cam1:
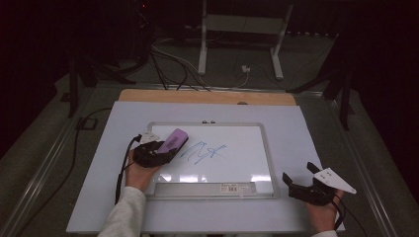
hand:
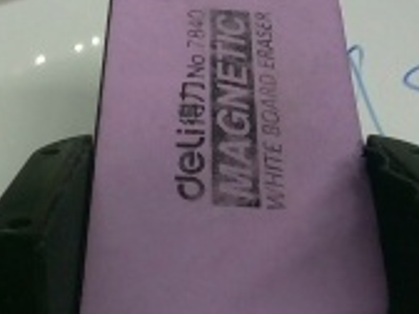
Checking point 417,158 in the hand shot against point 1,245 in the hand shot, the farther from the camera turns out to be point 417,158 in the hand shot.
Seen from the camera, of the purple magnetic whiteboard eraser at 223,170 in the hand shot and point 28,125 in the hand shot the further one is point 28,125 in the hand shot.
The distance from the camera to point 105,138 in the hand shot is 9.3 cm.
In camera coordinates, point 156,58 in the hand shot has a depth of 10.2 cm.
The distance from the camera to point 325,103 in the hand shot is 10.2 cm.
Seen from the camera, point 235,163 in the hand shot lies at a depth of 9.4 cm.
